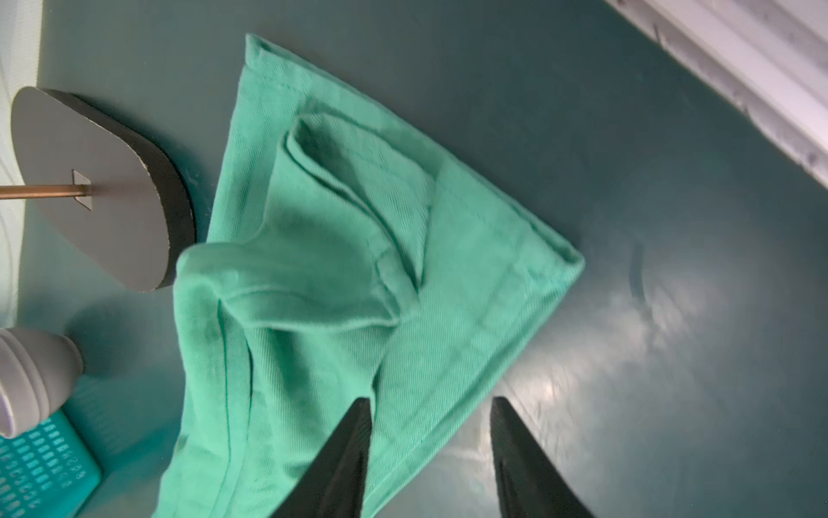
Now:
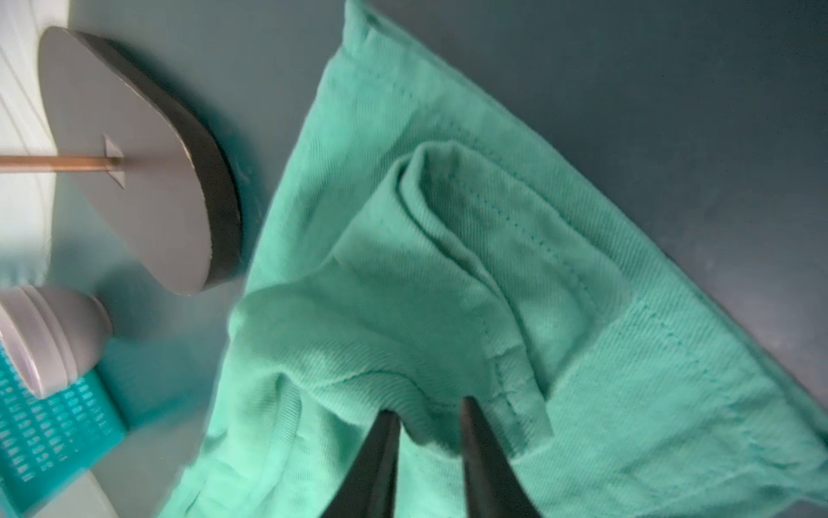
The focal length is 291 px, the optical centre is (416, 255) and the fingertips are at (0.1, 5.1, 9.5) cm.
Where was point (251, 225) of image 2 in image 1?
[202, 218]
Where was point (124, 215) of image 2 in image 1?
[92, 236]
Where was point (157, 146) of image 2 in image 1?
[121, 173]
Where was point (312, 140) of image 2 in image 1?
[236, 135]
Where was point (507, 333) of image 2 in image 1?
[380, 239]
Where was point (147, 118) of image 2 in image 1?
[110, 146]
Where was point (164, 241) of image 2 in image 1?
[129, 248]
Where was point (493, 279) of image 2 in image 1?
[363, 205]
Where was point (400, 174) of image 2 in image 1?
[285, 136]
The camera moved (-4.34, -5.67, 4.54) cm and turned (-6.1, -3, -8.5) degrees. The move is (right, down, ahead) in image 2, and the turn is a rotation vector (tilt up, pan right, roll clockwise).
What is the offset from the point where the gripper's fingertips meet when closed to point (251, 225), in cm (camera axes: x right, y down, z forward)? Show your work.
Same point in image 1: (202, 218)
Lens distortion: small
Without the rotation = (202, 218) rotated by (6.1, 3, 8.5) degrees = (230, 158)
Disparity in y = 158 - 225 = -67 px
Pixels from centre = 158 - 255 = -97 px
Depth = (focal length * move down - pixels from centre * move ahead) / disparity = (291 * (-5.67) - (-97) * 4.54) / (-67) = (-1649.97 - (-440.38)) / (-67) = -1209.59 / (-67) = 18.1 cm
Right of the camera ≈ -10.3 cm
Down from the camera ≈ -1.7 cm
From the fingertips = (right, down, depth) - fingertips = (-10.3, -1.7, 18.1) - (0.1, 5.1, 9.5) = (-10.4, -6.8, 8.6) cm
Between the fingers? no
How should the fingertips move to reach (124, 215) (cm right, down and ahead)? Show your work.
Same point in image 1: (92, 236)
Lens distortion: small
Without the rotation = (92, 236) rotated by (6.1, 3, 8.5) degrees = (126, 161)
Disparity in y = 161 - 215 = -54 px
Pixels from centre = 161 - 255 = -94 px
Depth = (focal length * move down - pixels from centre * move ahead) / disparity = (291 * (-5.67) - (-94) * 4.54) / (-54) = (-1649.97 - (-426.76)) / (-54) = -1223.21 / (-54) = 22.7 cm
Right of the camera ≈ -23.0 cm
Down from the camera ≈ -2.9 cm
From the fingertips = (right, down, depth) - fingertips = (-23.0, -2.9, 22.7) - (0.1, 5.1, 9.5) = (-23.1, -8.0, 13.2) cm
Between the fingers? no
